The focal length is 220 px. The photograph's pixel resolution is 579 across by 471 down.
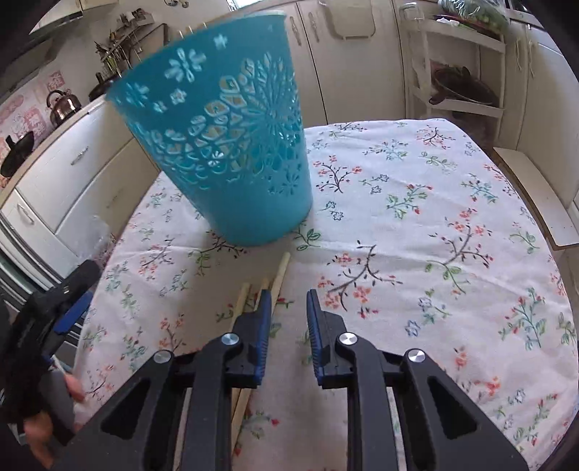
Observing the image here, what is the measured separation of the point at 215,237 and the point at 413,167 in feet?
0.685

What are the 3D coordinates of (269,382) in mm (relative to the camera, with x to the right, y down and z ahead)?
(-13, 83, 115)

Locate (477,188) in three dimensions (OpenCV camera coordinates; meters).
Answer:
(0.181, -0.053, 0.154)

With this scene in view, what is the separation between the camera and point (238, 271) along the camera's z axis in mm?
171

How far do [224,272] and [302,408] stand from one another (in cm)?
11.7

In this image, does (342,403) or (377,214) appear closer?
(342,403)

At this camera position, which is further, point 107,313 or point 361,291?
point 107,313

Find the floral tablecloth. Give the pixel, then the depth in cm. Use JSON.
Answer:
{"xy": [415, 216], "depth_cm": 15.9}

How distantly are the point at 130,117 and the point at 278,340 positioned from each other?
6.30 inches

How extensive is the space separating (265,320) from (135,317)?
16.2 cm

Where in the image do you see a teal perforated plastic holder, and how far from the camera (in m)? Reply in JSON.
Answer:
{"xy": [224, 145], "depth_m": 0.105}

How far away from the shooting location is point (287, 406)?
0.337 feet

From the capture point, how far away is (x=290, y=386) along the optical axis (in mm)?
111

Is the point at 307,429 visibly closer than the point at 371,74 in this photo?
Yes

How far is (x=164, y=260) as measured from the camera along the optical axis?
0.202m

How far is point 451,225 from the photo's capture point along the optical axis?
144mm

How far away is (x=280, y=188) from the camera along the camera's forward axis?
0.483ft

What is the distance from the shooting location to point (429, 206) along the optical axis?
6.32 inches

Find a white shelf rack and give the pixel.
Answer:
(458, 33)

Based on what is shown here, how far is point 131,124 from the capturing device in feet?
0.294
